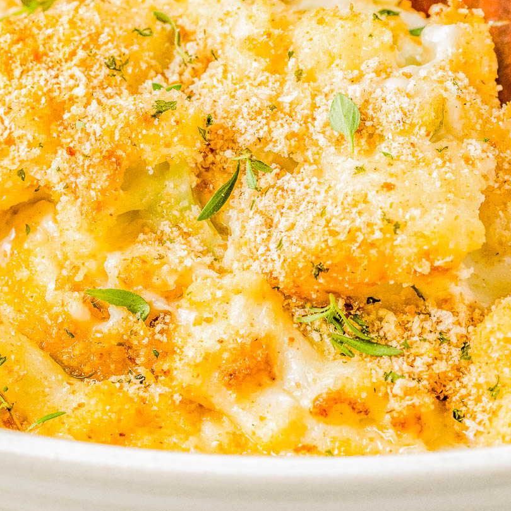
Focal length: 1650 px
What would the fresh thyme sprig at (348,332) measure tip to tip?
Roughly 1.8cm.
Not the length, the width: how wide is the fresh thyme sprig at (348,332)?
Roughly 0.7cm.
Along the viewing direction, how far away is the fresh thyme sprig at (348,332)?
Roughly 30.7cm.
